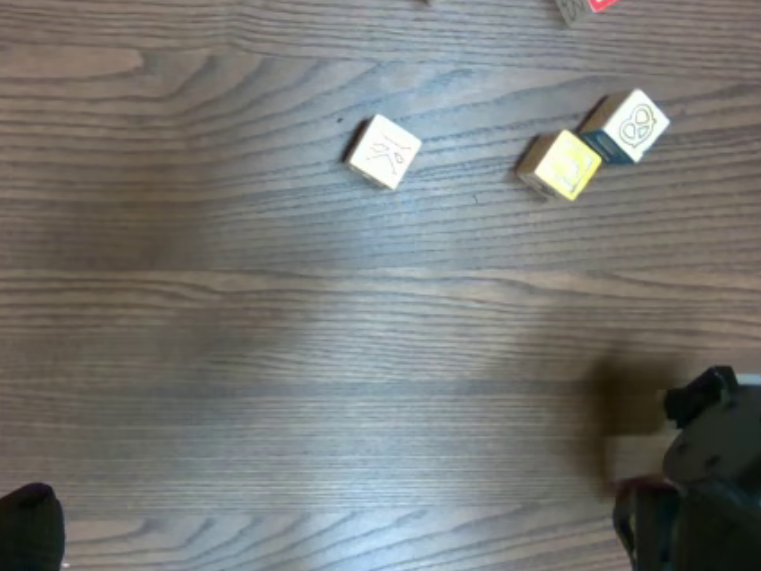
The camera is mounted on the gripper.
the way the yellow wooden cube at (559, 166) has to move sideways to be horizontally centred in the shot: left.
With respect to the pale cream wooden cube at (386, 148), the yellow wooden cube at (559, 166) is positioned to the right in the frame.
